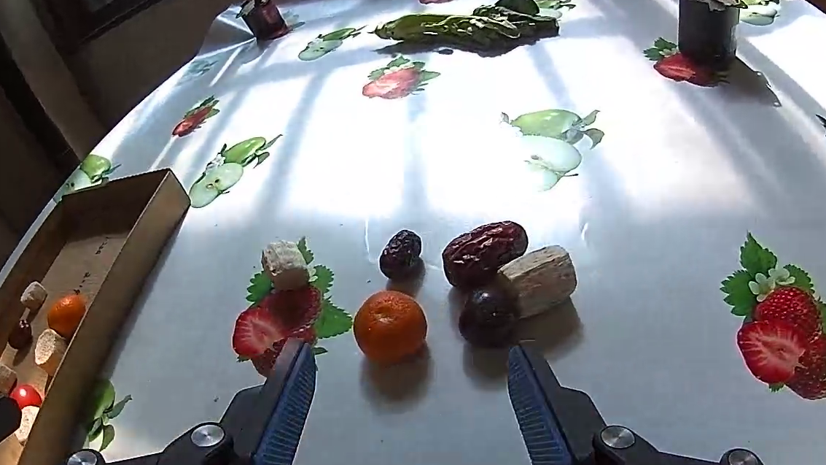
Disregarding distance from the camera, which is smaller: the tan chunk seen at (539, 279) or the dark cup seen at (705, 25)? the tan chunk
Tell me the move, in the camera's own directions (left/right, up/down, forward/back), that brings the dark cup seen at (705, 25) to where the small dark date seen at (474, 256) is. left: 215 millimetres; down: 181 millimetres; back: 77 millimetres
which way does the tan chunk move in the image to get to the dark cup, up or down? up
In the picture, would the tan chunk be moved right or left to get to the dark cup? right
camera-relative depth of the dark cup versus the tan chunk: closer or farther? farther
